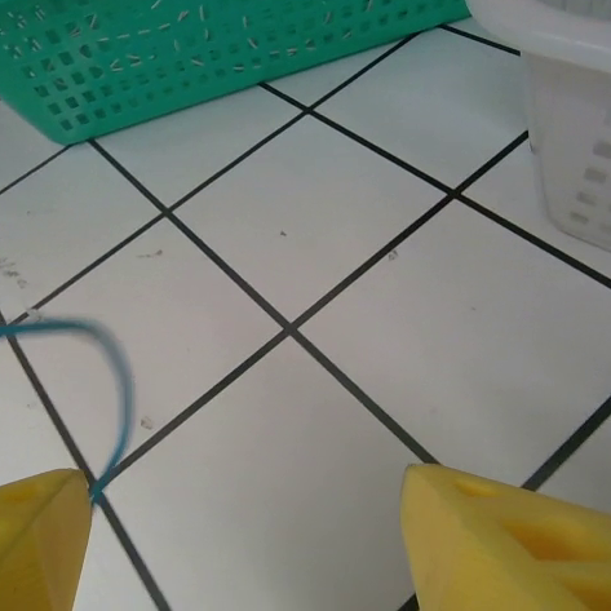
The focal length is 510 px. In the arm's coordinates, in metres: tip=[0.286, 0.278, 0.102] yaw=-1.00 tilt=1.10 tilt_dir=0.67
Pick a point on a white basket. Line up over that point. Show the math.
White basket: at (579, 39)
Spot straight below the gripper: (301, 572)
Offset right in the picture ≈ 0.085 m
Offset up in the picture ≈ 0.092 m
Picture right, in the arm's axes = (cos(yaw), sin(yaw)) = (cos(-1.00), sin(-1.00)) = (0.540, -0.841)
Picture up, in the arm's axes = (-sin(yaw), cos(yaw)) = (0.841, 0.540)
Move = offset right × picture right + offset up × picture up = 0.085 × (0.540, -0.841) + 0.092 × (0.841, 0.540) = (0.123, -0.022) m
Target = tip + move = (0.286, 0.278) + (0.123, -0.022) = (0.409, 0.256) m
Length of the move = √(0.123² + (-0.022)²) = 0.125 m
Already lined up (within 0.02 m)? 0.125 ≥ 0.02, so no
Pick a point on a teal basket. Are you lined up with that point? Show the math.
Teal basket: at (88, 62)
Spot straight below the gripper: (301, 572)
Offset right in the picture ≈ -0.082 m
Offset up in the picture ≈ 0.230 m
Picture right, in the arm's axes = (cos(yaw), sin(yaw)) = (cos(-1.00), sin(-1.00)) = (0.540, -0.841)
Picture up, in the arm's axes = (-sin(yaw), cos(yaw)) = (0.841, 0.540)
Move = offset right × picture right + offset up × picture up = -0.082 × (0.540, -0.841) + 0.230 × (0.841, 0.540) = (0.149, 0.193) m
Target = tip + move = (0.286, 0.278) + (0.149, 0.193) = (0.435, 0.471) m
Length of the move = √(0.149² + 0.193²) = 0.244 m
Lined up (within 0.02 m)? 0.244 ≥ 0.02, so no
